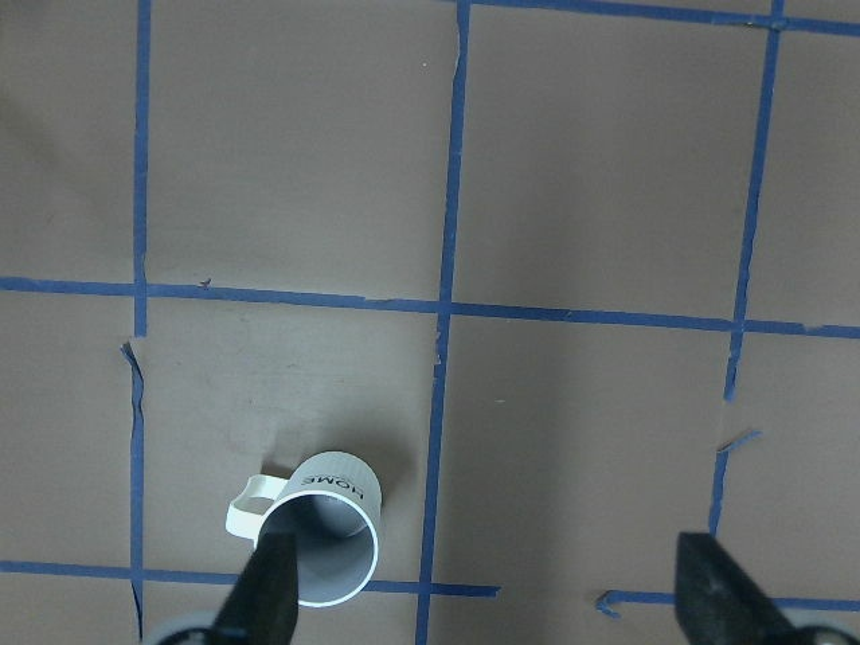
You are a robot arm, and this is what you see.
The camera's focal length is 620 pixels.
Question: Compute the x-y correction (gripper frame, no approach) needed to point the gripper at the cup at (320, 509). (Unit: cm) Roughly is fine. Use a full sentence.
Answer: To center the cup at (320, 509) on the tool axis, the gripper moves 11 centimeters to the left and 13 centimeters down.

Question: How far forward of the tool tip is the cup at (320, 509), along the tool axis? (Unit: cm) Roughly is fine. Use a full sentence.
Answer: The approach depth from the fingertips to the cup at (320, 509) is about 34 centimeters.

